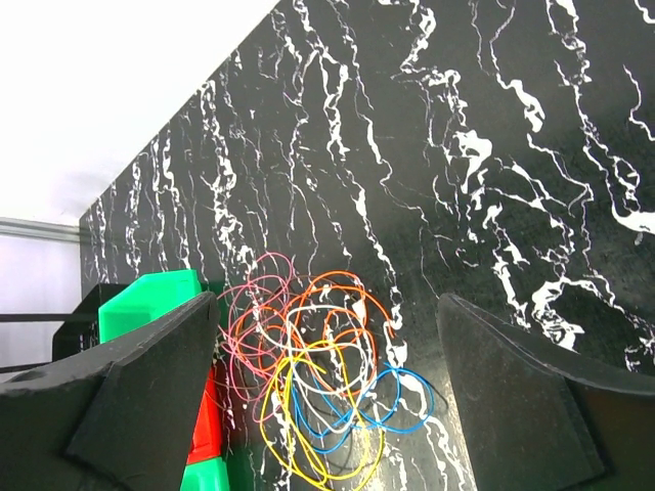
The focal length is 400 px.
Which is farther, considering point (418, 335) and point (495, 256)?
point (418, 335)

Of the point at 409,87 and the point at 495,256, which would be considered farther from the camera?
the point at 409,87

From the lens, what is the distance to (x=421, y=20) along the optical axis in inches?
15.96

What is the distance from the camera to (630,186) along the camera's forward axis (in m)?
0.279

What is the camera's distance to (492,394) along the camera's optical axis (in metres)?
0.099

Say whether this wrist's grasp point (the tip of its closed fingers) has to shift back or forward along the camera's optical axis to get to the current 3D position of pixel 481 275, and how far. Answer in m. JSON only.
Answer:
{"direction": "forward", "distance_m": 0.187}

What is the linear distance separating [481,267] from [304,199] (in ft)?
0.733

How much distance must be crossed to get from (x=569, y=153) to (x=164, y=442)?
32.9 centimetres

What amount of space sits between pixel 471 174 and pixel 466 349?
0.876 ft

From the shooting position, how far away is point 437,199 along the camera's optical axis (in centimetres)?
37.0

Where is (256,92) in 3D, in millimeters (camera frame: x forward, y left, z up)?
(562, 106, 222)

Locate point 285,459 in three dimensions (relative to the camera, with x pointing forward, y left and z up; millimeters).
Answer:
(446, 52, -235)

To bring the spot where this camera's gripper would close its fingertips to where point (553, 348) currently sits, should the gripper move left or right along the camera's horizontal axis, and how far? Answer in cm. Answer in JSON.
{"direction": "right", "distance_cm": 5.3}

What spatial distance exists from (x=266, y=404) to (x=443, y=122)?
0.367m

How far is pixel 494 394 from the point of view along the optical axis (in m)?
0.097

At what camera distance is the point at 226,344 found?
1.747 feet

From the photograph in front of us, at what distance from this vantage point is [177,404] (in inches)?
4.30

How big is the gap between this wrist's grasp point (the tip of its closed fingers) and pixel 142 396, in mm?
74

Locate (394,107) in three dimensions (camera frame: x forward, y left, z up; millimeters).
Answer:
(413, -65, 147)

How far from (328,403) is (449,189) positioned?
0.245 meters

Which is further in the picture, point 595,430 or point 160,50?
point 160,50

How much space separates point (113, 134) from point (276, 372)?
0.538 m

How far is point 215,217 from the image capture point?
58.5 cm

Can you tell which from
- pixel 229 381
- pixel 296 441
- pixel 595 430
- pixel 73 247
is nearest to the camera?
pixel 595 430

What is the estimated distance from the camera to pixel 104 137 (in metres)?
0.711

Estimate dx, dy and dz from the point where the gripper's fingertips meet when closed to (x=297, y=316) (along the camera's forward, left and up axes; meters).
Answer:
(0.308, 0.037, -0.057)

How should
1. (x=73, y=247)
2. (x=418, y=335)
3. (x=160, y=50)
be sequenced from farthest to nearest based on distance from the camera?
(x=73, y=247)
(x=160, y=50)
(x=418, y=335)
